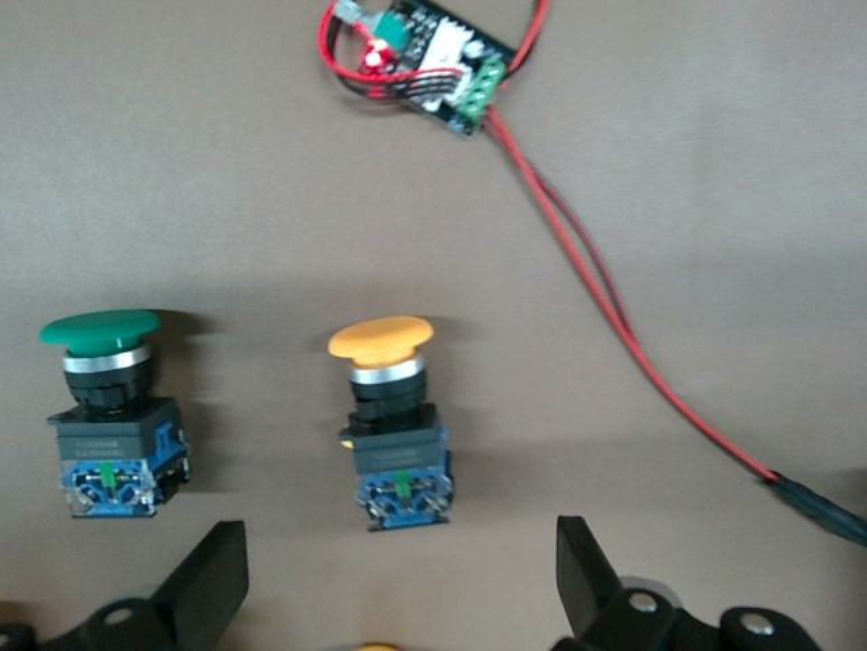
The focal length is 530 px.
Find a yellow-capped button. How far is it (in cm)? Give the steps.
Position in the image: (381, 342)
Endpoints: (331, 353), (432, 332)
Size in the image = sqrt((432 - 331)^2 + (353 - 332)^2) = 103 px
Actual size ≈ 3.8 cm
Depth = focal length * actual size / size in the image = 530 * 3.8 / 103 = 19.6 cm
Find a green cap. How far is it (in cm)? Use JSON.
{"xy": [95, 332], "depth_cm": 18.9}
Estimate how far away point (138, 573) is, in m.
0.239
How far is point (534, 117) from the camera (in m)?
0.201
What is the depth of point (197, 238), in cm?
21.2
